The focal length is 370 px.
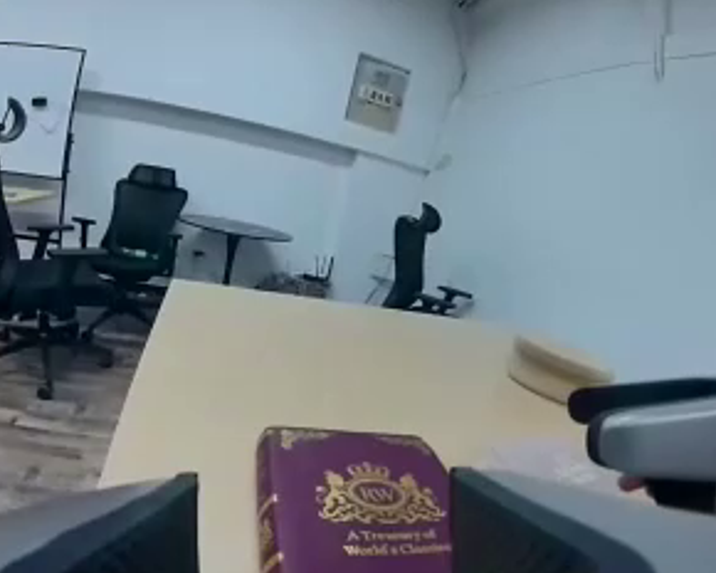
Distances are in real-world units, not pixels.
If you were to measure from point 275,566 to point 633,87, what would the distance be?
2341 mm

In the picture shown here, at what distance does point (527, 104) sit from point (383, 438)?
257.0 cm

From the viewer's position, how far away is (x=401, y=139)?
2.909 meters

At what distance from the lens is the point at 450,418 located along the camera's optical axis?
19.83 inches

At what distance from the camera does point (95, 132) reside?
2.160m

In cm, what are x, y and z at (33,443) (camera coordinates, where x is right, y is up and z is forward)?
(-113.0, -55.6, 96.6)

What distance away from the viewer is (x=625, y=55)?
1.584 m

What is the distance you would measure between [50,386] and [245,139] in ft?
6.836

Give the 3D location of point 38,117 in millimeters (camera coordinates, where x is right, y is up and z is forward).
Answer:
(-2057, 1127, 1800)

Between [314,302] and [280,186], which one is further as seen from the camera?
[280,186]

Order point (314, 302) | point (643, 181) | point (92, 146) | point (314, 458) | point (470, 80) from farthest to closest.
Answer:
point (470, 80), point (92, 146), point (643, 181), point (314, 302), point (314, 458)

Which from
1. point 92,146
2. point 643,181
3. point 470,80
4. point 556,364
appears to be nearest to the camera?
point 556,364

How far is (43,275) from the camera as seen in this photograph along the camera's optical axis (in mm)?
1266

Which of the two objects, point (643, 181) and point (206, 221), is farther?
point (206, 221)

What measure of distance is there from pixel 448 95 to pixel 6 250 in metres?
3.186

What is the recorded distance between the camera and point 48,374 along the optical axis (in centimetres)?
125.0

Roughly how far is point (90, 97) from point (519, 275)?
3136mm

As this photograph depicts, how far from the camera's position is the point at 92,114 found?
6.956 ft

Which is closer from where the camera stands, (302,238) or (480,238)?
(480,238)

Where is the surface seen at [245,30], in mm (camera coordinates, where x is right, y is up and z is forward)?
(-770, 1838, 2276)

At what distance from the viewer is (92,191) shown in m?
2.260

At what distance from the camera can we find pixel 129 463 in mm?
266

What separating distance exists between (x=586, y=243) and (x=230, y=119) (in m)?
2.441
